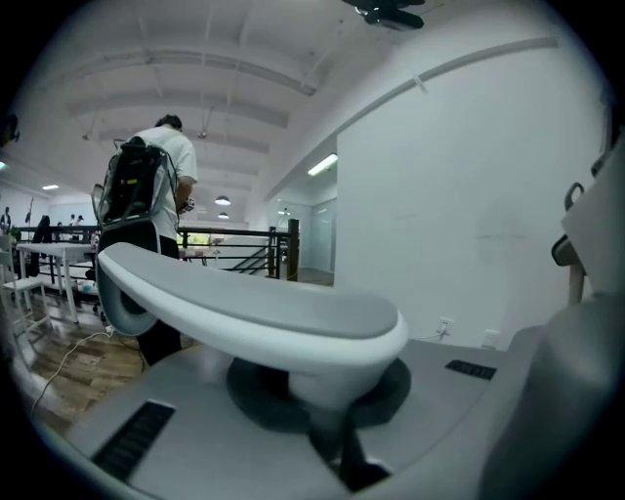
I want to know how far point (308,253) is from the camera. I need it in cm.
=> Roughly 519.4 centimeters.
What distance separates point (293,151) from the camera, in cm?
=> Roughly 227.9 centimeters.
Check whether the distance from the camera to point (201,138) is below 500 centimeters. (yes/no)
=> Yes.
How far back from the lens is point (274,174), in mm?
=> Roughly 3084 millimeters.
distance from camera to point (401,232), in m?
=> Roughly 0.887 meters.
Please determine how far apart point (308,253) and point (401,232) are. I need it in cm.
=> Roughly 438.4 centimeters.
